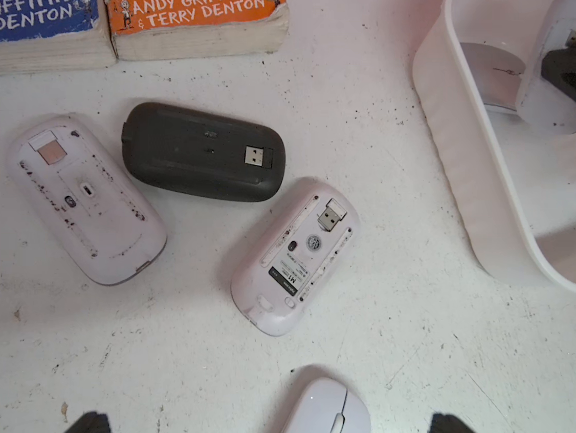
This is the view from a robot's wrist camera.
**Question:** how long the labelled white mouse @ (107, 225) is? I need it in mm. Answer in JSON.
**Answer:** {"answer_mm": 110}

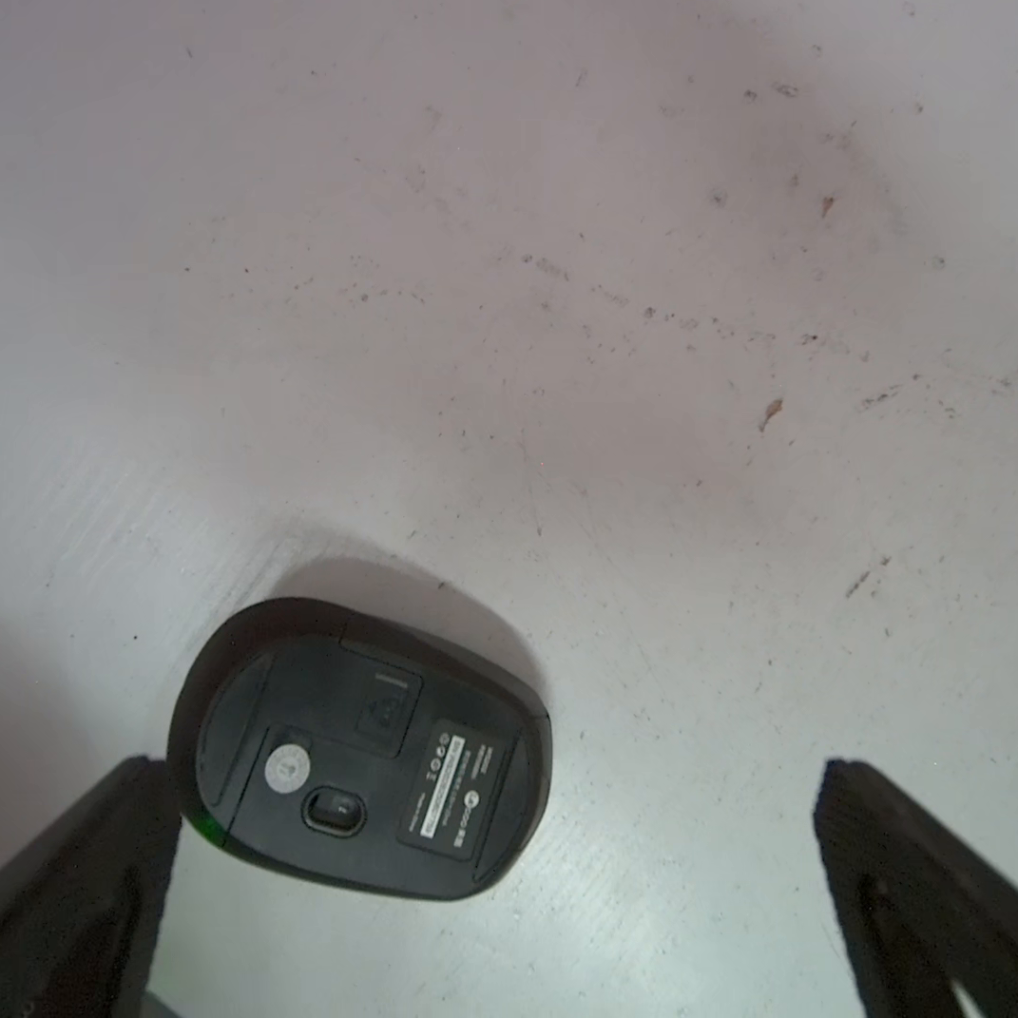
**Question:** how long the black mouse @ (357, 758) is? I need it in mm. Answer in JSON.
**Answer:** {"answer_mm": 95}

